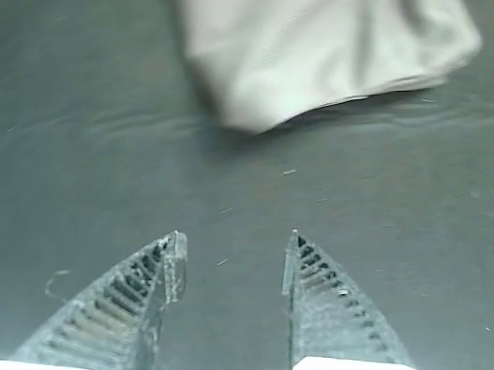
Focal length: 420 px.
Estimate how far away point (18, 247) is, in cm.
28.0
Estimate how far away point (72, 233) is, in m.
0.283
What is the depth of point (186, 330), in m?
0.295
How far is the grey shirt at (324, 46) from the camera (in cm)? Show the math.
True size ≈ 21.4 cm
Endpoints: (183, 46), (480, 46)
Size in the image = 480 − 183 = 297 px
Depth = focal length × true size ÷ size in the image = 420 × 21.4 ÷ 297 = 30.3 cm
